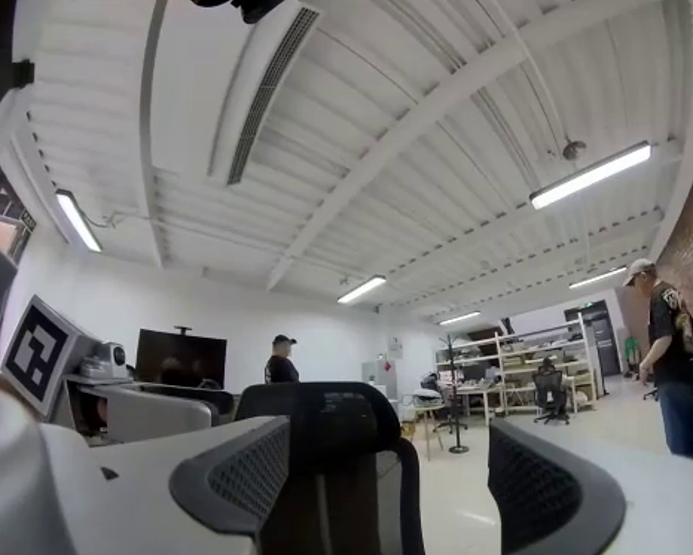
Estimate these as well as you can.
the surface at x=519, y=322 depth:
4.50 m
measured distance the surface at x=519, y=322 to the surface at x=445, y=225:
4.03 m
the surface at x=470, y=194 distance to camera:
2.11 m
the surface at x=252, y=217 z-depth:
2.63 m
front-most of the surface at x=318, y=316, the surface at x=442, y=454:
the surface at x=442, y=454
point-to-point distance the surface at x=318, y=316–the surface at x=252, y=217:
2.49 m
